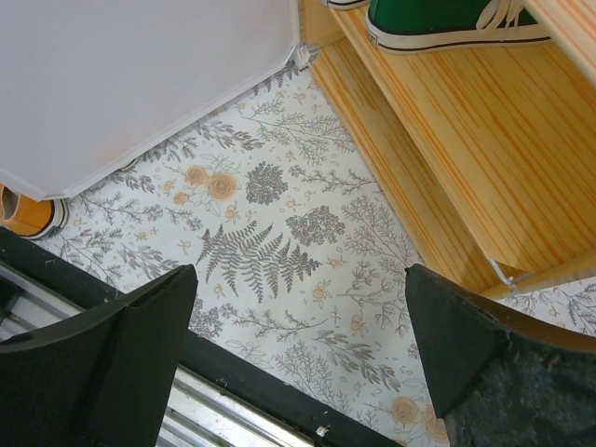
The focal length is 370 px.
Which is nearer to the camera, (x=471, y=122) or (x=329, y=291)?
(x=471, y=122)

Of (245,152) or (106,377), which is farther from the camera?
(245,152)

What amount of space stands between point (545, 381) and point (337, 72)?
51.8cm

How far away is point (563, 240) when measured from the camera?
292 mm

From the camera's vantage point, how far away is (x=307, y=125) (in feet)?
1.685

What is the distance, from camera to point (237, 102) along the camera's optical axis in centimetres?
53.2

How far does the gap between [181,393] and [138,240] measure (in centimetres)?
19.8

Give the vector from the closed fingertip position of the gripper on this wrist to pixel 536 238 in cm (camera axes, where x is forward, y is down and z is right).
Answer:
(14.4, -1.0, 19.2)

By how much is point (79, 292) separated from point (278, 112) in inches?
14.28

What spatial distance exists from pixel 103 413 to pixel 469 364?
0.287ft

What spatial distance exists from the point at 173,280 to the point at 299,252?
1.112ft

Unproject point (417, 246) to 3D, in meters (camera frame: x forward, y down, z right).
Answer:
(0.440, 0.022, 0.141)

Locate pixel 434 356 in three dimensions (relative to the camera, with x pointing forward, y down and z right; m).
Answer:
(0.115, 0.041, 0.042)

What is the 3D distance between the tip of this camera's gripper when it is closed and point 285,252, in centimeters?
31.2

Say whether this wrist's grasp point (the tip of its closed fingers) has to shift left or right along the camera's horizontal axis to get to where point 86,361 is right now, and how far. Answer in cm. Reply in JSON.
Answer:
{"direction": "left", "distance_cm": 4.3}

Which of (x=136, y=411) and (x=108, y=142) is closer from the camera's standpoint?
(x=136, y=411)

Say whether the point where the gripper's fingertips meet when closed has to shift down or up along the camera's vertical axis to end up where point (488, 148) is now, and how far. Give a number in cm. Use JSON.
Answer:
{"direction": "up", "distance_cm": 8.9}

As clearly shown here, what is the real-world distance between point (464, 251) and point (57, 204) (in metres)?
0.516

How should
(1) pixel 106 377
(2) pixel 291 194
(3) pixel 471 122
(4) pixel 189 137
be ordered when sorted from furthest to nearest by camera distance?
1. (4) pixel 189 137
2. (2) pixel 291 194
3. (3) pixel 471 122
4. (1) pixel 106 377

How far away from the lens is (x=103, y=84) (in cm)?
37.3

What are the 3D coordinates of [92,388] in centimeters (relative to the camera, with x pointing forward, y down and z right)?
(7.6, 3.4, -4.4)

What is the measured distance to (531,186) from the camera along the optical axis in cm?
30.8

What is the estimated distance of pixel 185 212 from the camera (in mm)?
484

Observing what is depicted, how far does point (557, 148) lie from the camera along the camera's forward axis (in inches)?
12.51

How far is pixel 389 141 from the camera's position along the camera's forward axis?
0.481 metres

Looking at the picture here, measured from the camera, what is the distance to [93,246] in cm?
47.6

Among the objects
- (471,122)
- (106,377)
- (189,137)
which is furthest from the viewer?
(189,137)
